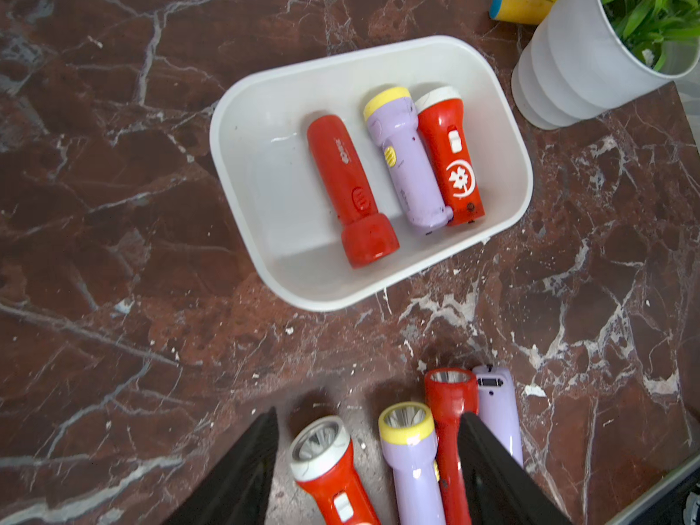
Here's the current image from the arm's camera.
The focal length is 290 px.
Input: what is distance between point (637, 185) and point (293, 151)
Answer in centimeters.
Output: around 44.6 cm
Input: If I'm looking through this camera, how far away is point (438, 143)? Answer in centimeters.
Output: around 27.0 cm
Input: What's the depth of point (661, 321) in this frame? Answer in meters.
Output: around 0.350 m
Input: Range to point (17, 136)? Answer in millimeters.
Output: around 232 mm
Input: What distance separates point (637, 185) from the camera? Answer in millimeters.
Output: around 369 mm
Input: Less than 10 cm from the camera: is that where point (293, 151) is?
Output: no
